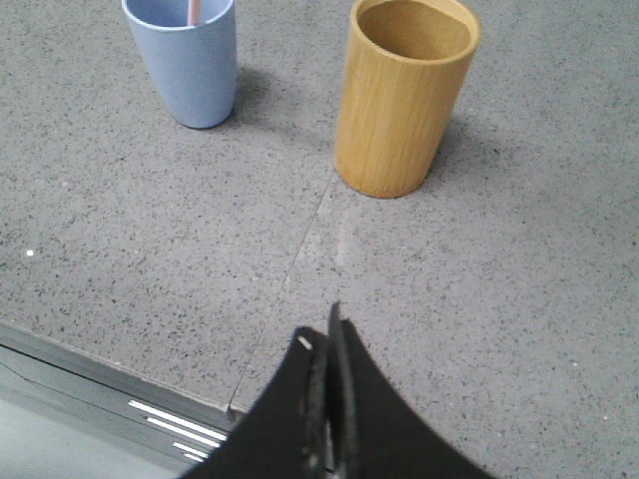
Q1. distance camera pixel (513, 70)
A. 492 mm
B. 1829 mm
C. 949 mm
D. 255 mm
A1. A

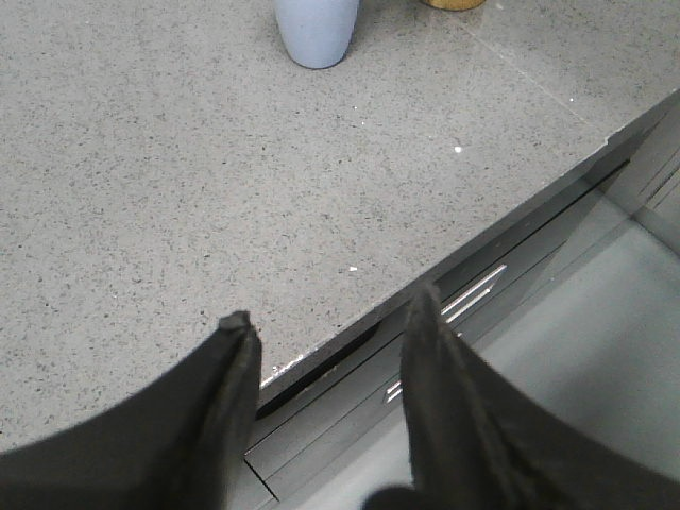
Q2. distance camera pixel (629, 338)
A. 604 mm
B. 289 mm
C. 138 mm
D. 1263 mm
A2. D

